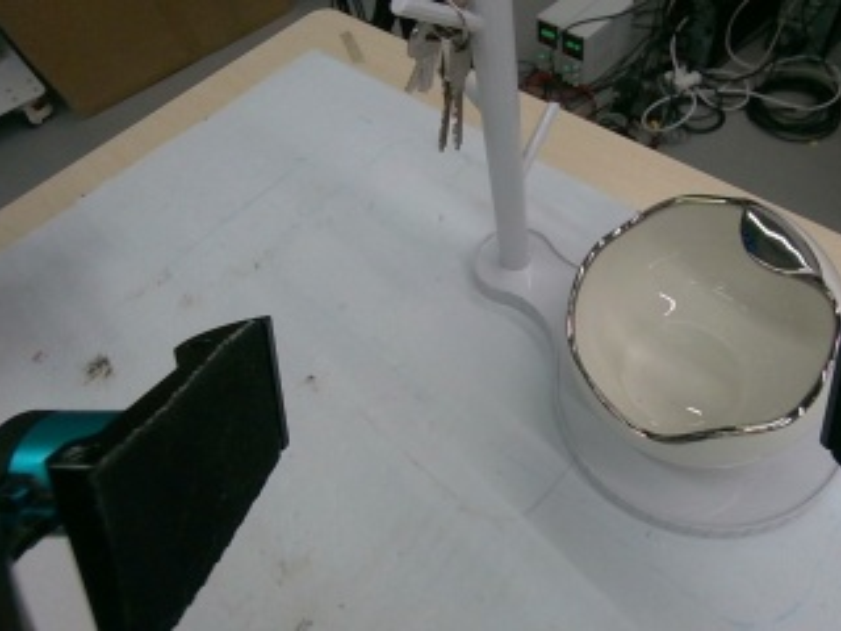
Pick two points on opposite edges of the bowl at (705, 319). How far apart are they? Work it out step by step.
True size ~ 13.0 cm
Edges: (684, 462), (722, 197)
Size in pixels = sqrt((722 - 684)**2 + (462 - 197)**2) = 268 px
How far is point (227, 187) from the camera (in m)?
0.484
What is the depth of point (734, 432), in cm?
23.8
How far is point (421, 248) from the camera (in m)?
0.425
